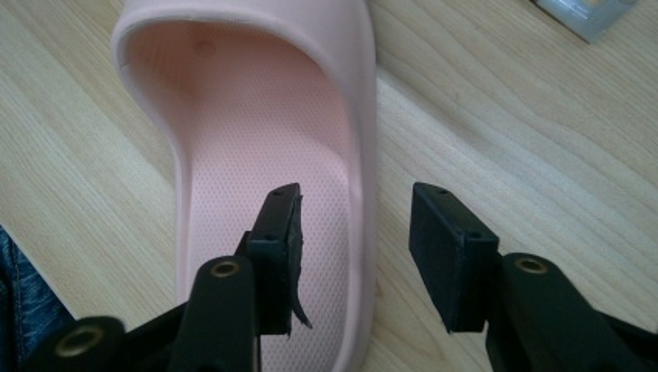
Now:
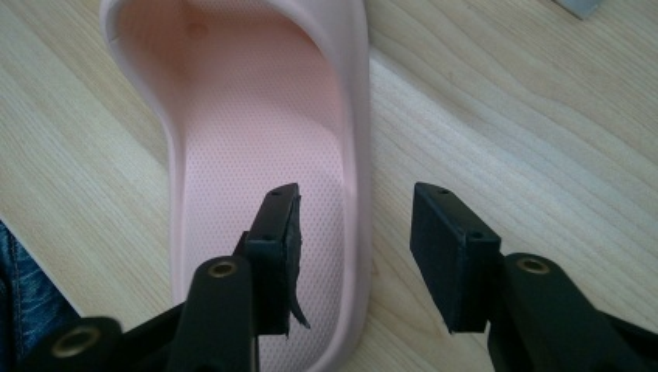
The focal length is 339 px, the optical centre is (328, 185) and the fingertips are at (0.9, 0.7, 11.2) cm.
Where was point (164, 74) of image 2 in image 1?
[172, 95]
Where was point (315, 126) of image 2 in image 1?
[321, 146]
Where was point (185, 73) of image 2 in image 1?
[192, 92]
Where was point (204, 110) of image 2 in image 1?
[210, 130]
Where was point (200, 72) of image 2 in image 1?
[208, 90]
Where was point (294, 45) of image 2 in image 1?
[300, 67]
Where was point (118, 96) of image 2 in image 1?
[125, 111]
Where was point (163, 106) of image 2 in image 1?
[170, 126]
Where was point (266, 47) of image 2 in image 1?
[273, 67]
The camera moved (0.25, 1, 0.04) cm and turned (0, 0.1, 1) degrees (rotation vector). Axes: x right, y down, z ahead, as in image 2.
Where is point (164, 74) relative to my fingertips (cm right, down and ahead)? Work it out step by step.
Match in image 1: (172, 95)
Lens distortion: small
Corrected for the turn = (172, 95) rotated by (0, -0.1, -1) degrees = (170, 98)
Parallax in y = 98 - 74 = 24 px
Pixels from centre = 98 - 185 = -87 px
Depth = (focal length * move down - pixels from centre * move ahead) / parallax = (339 * 1 - (-87) * 0.04) / 24 = (339 - (-3.48)) / 24 = 342.48 / 24 = 14.3 cm
Right of the camera = (x - centre x) * depth / focal length = (164 - 328) * 14.3 / 339 = -6.9 cm
Down from the camera = (y - centre y) * depth / focal length = (74 - 185) * 14.3 / 339 = -4.7 cm
Offset = (right, down, depth) - fingertips = (-6.9, -4.7, 14.3) - (0.9, 0.7, 11.2) = (-7.8, -5.4, 3.1) cm
Would closing now pinch that exact spot? no
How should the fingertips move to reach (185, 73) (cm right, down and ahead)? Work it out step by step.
Match in image 1: (192, 92)
Lens distortion: small
Corrected for the turn = (192, 92) rotated by (0, -0.1, -1) degrees = (190, 94)
Parallax in y = 94 - 73 = 21 px
Pixels from centre = 94 - 185 = -91 px
Depth = (focal length * move down - pixels from centre * move ahead) / parallax = (339 * 1 - (-91) * 0.04) / 21 = (339 - (-3.64)) / 21 = 342.64 / 21 = 16.3 cm
Right of the camera = (x - centre x) * depth / focal length = (185 - 328) * 16.3 / 339 = -6.9 cm
Down from the camera = (y - centre y) * depth / focal length = (73 - 185) * 16.3 / 339 = -5.4 cm
Offset = (right, down, depth) - fingertips = (-6.9, -5.4, 16.3) - (0.9, 0.7, 11.2) = (-7.8, -6.1, 5.1) cm
Would closing now pinch that exact spot? no
